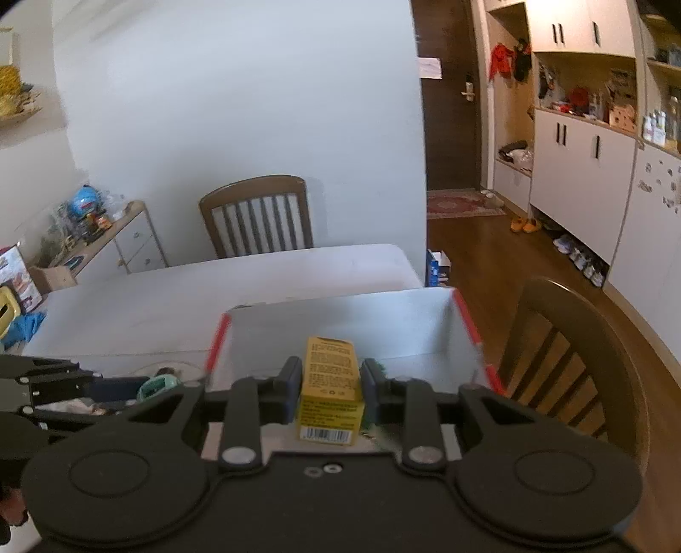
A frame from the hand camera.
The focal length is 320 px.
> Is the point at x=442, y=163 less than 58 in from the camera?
no
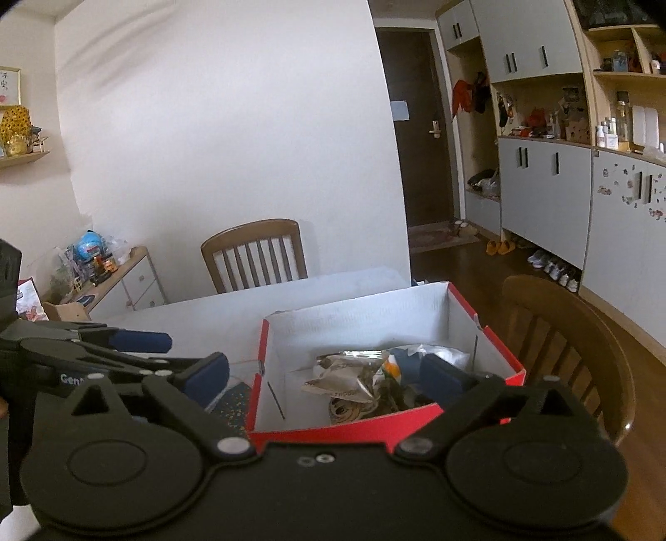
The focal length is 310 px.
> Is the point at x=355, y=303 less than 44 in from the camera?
yes
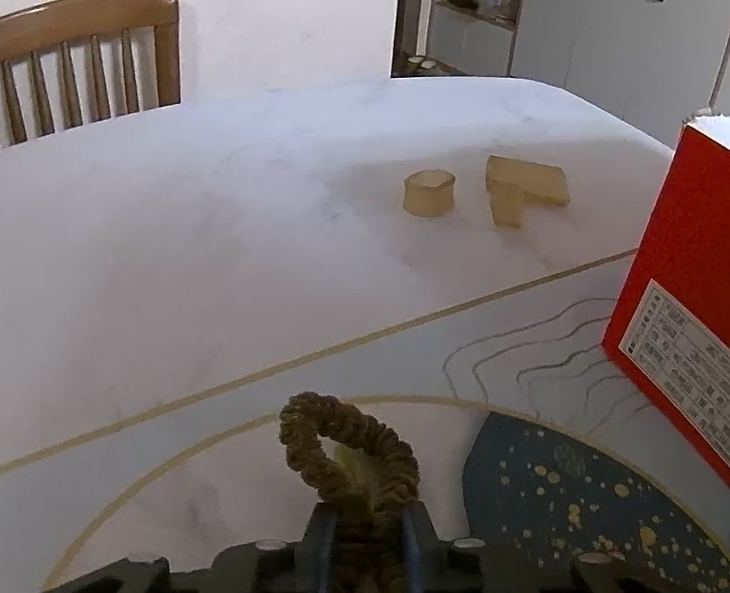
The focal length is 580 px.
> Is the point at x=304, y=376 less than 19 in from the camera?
yes
